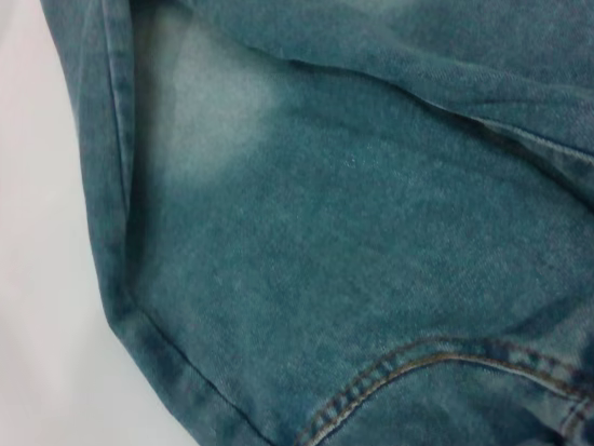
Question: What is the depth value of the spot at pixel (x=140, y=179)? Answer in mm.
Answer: 340 mm

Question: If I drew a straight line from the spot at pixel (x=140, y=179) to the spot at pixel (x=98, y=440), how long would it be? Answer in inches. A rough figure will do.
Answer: 5 in

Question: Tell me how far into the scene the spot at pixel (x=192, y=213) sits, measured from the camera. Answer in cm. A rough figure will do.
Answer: 32 cm

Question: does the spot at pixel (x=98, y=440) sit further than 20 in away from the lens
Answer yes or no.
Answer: No

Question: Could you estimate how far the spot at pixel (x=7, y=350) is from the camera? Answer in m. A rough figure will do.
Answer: 0.35 m

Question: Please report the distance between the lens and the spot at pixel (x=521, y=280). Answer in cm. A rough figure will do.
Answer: 23 cm

